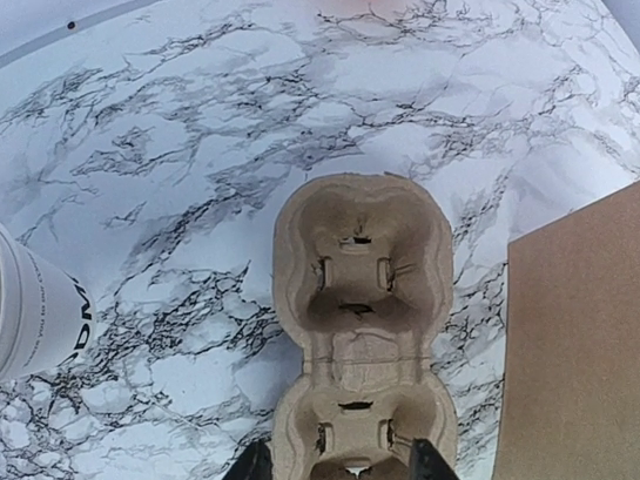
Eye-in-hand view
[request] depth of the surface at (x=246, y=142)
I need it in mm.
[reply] I'd estimate 291 mm.
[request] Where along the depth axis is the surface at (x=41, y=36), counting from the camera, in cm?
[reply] Somewhere near 30.7 cm.
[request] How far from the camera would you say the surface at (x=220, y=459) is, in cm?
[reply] 23.2 cm or so.
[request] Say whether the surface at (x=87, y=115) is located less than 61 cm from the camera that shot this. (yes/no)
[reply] yes
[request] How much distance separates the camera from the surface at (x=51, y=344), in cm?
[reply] 17.4 cm, roughly.
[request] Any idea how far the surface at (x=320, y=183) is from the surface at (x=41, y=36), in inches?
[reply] Best guess: 13.8 in.
